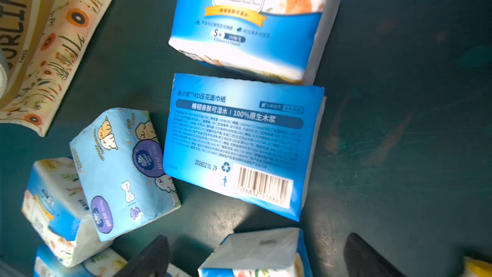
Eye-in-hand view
Query: How far does the TCP still need to travel forward to reach the level of the blue barcode pack, in millimeters? Reply in plain English.
Result: To be level with the blue barcode pack, the gripper must still advance 70 mm.
Query: The blue barcode pack is the target. How far do I shift sideways and vertically to align, in millimeters? Reply in plain English.
Result: To point right at the blue barcode pack, I need to shift 11 mm to the left and 19 mm up.
